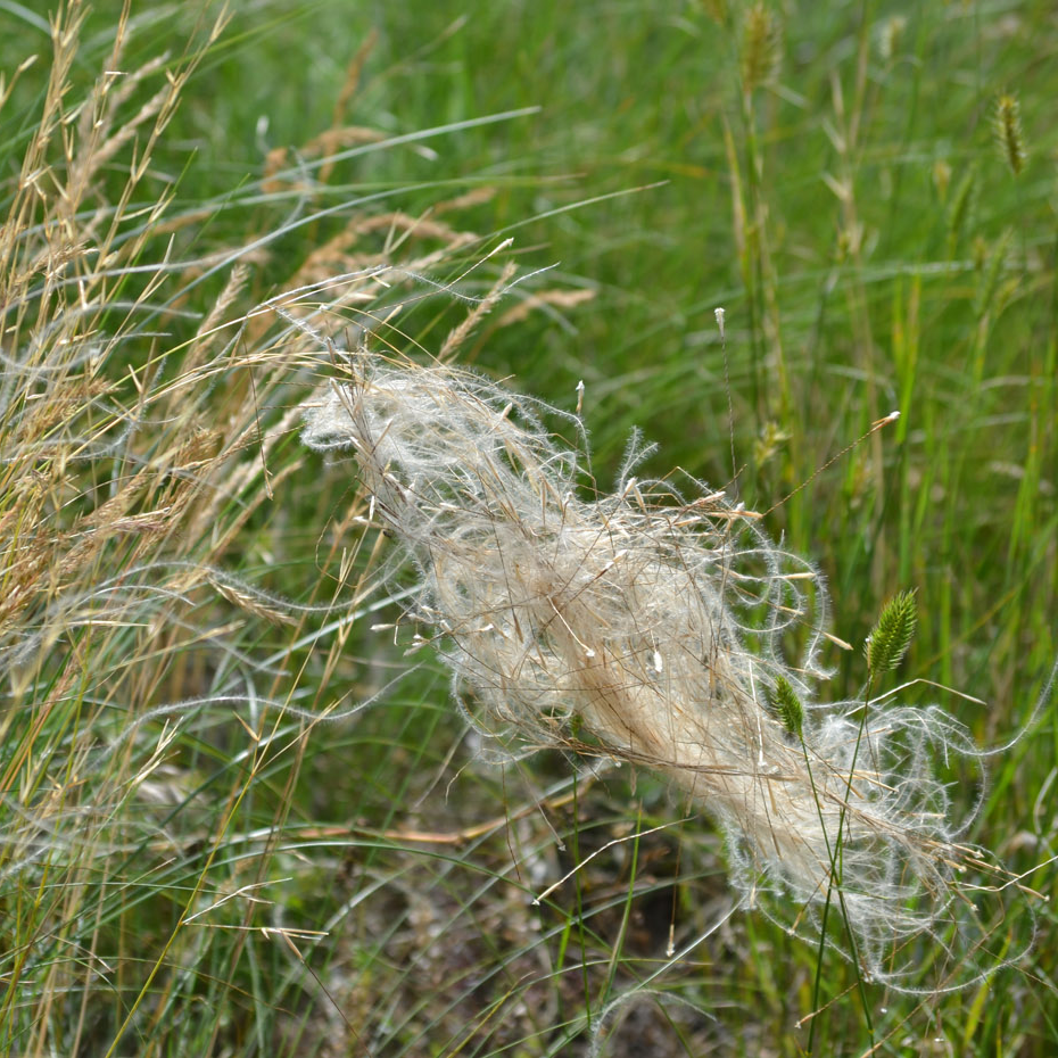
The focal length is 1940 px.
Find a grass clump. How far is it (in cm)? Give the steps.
Position in the image: (656, 647)
Opposite edges: (332, 386), (966, 900)
Size in pixels = √((966 − 332)² + (900 − 386)²) = 816 px
True size ≈ 27.0 cm
Depth = focal length × true size / size in pixels = 1940 × 27.0 / 816 = 64.2 cm
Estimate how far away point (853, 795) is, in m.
0.654
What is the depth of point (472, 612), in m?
0.640
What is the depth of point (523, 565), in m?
0.632
